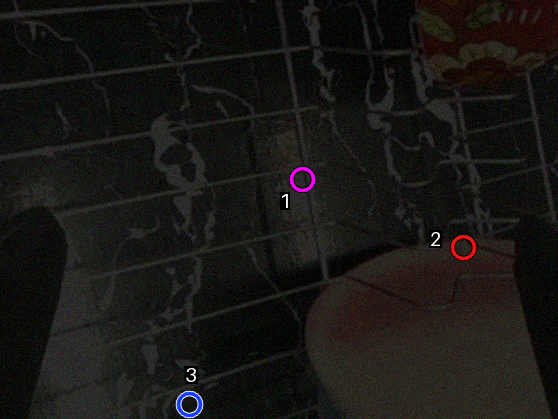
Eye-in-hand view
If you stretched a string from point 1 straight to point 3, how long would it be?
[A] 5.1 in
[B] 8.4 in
[A]
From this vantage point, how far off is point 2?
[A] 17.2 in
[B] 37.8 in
[A]
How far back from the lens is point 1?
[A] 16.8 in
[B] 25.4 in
[A]
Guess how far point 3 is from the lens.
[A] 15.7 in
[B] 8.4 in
[A]
